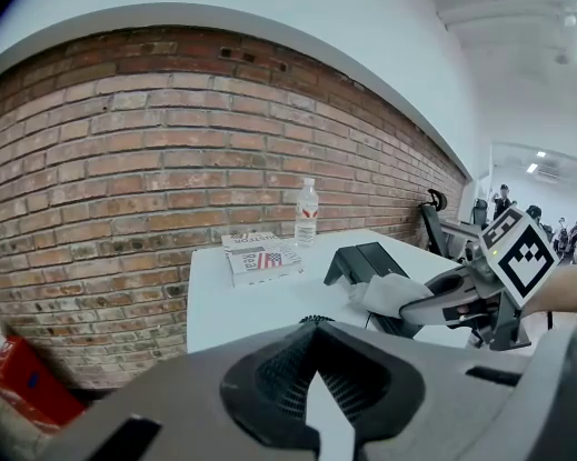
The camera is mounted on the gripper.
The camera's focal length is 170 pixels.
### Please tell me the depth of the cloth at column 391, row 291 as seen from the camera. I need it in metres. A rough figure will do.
0.20

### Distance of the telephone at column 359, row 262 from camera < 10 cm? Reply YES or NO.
NO

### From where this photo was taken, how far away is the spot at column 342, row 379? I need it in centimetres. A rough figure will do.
7

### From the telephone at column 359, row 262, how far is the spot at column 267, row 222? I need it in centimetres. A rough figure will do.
40

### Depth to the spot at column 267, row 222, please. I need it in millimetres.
608

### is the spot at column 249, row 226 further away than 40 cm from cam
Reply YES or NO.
YES

